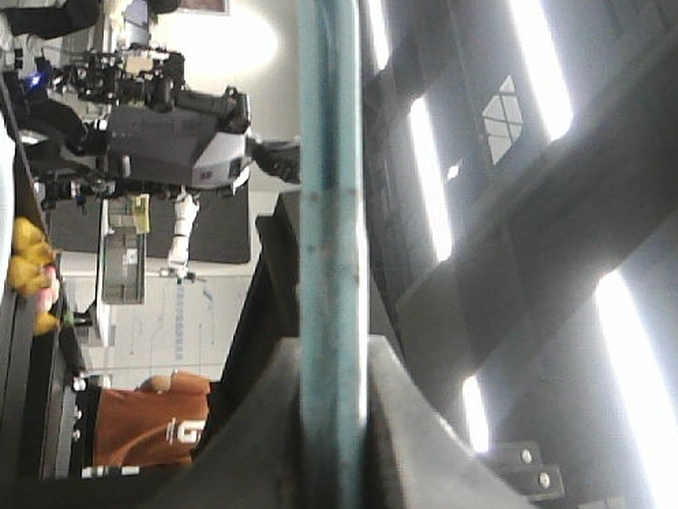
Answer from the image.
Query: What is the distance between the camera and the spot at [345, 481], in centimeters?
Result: I'd say 8.6 cm.
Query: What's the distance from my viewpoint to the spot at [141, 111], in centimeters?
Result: Around 223.8 cm.
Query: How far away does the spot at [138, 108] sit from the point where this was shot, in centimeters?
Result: Maybe 224.2 cm.
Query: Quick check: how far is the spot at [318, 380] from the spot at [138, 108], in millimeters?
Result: The distance is about 2313 mm.
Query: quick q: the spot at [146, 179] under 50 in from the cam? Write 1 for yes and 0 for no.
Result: 0
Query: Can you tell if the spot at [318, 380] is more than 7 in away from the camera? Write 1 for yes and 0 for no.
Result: 0
